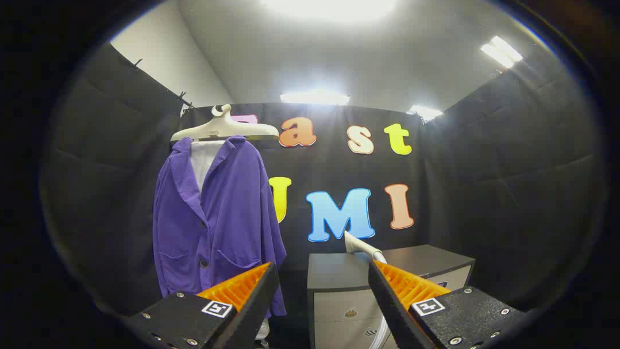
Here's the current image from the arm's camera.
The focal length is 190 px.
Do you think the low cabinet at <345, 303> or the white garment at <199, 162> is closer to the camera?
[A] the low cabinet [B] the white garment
[A]
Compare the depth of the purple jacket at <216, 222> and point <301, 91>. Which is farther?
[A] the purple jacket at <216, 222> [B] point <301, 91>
[B]
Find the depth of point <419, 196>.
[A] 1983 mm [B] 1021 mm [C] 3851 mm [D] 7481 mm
[B]
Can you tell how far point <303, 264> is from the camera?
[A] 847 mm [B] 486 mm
[A]
